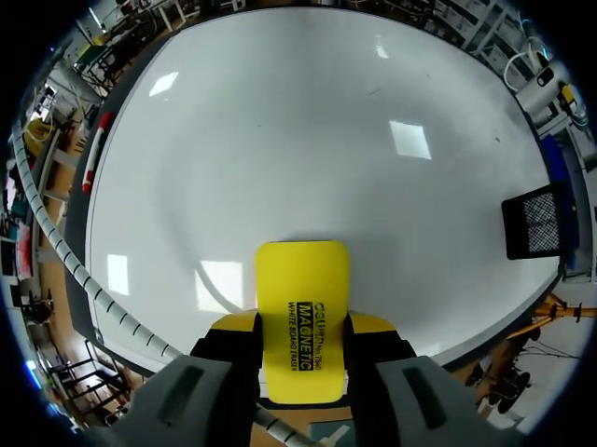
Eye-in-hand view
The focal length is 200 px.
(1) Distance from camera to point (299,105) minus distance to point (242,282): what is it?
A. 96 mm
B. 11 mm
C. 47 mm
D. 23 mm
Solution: D.
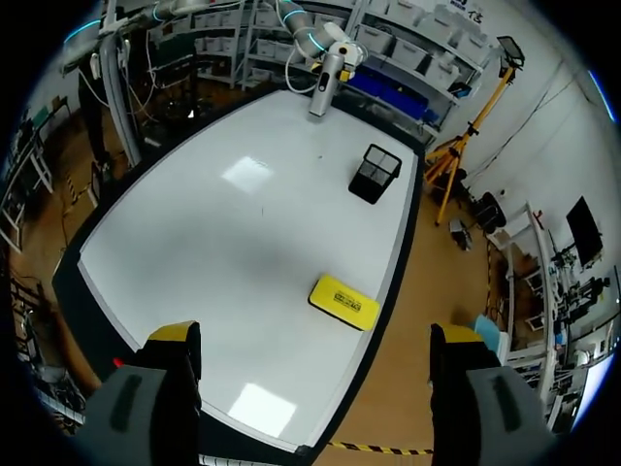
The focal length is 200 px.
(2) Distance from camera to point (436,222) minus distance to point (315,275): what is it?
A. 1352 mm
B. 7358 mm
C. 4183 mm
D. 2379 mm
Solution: A.
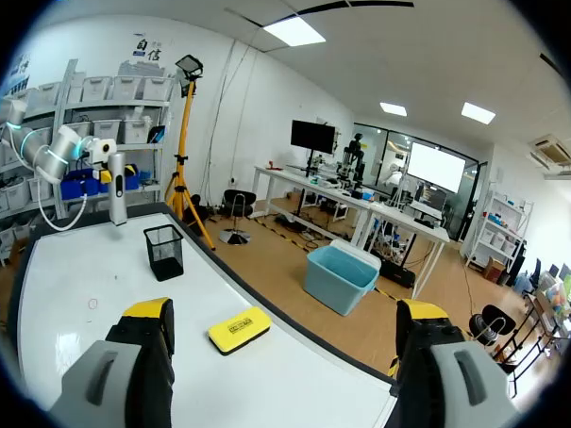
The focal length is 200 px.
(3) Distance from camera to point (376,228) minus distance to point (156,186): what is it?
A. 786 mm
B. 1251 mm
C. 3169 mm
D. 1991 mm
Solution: A.
